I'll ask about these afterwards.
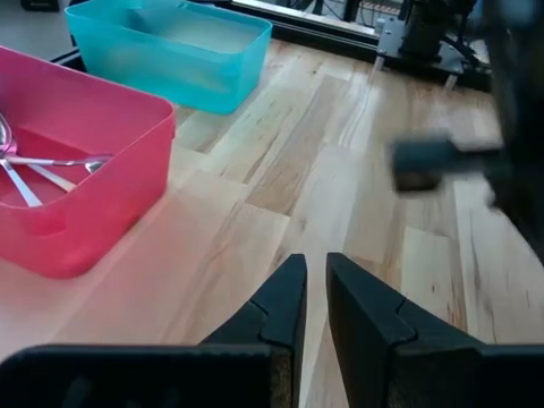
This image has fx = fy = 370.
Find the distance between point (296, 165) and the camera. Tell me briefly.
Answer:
Somewhere near 33.4 centimetres.
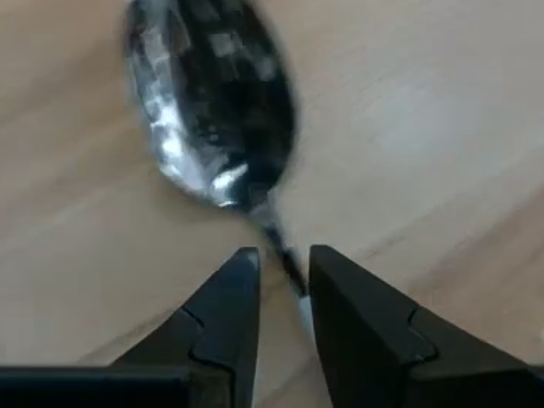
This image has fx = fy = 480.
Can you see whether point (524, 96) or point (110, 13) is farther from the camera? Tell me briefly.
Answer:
Point (524, 96).
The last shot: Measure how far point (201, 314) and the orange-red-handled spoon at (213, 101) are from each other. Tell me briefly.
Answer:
~5.5 centimetres
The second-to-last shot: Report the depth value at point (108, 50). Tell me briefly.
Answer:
Looks like 37.6 centimetres.
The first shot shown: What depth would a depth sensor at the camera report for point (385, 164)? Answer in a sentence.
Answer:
The camera is 35.3 centimetres from point (385, 164).
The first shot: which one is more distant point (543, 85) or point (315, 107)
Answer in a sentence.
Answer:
Point (315, 107) is farther.
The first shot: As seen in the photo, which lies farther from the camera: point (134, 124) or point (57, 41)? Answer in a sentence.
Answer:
It would be point (57, 41).
